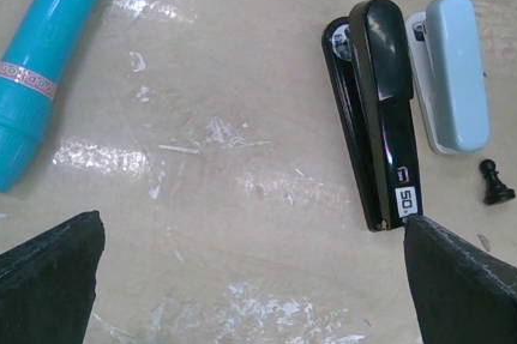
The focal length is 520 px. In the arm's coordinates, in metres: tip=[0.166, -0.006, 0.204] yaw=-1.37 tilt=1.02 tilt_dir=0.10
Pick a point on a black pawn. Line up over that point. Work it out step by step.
Black pawn: at (500, 194)
Spot straight below the gripper: (216, 226)
Offset right in the picture ≈ 0.199 m
Offset up in the picture ≈ 0.024 m
Picture right, in the arm's axes = (cos(yaw), sin(yaw)) = (cos(-1.37), sin(-1.37)) = (0.199, -0.980)
Picture up, in the arm's axes = (-sin(yaw), cos(yaw)) = (0.980, 0.199)
Move = offset right · picture right + offset up · picture up = 0.199 · (0.199, -0.980) + 0.024 · (0.980, 0.199) = (0.063, -0.190) m
Goal = tip + move = (0.166, -0.006) + (0.063, -0.190) = (0.229, -0.196) m
Distance to move = √(0.063² + (-0.190)²) = 0.200 m
Lined up to begin with (within 0.02 m)? 0.200 ≥ 0.02, so no
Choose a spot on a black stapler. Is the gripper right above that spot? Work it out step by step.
Black stapler: at (364, 36)
Spot straight below the gripper: (216, 226)
Offset right in the picture ≈ 0.080 m
Offset up in the picture ≈ 0.112 m
Picture right, in the arm's axes = (cos(yaw), sin(yaw)) = (cos(-1.37), sin(-1.37)) = (0.199, -0.980)
Picture up, in the arm's axes = (-sin(yaw), cos(yaw)) = (0.980, 0.199)
Move = offset right · picture right + offset up · picture up = 0.080 · (0.199, -0.980) + 0.112 · (0.980, 0.199) = (0.126, -0.056) m
Goal = tip + move = (0.166, -0.006) + (0.126, -0.056) = (0.292, -0.062) m
Distance to move = √(0.126² + (-0.056)²) = 0.138 m
Lined up (within 0.02 m)? 0.138 ≥ 0.02, so no
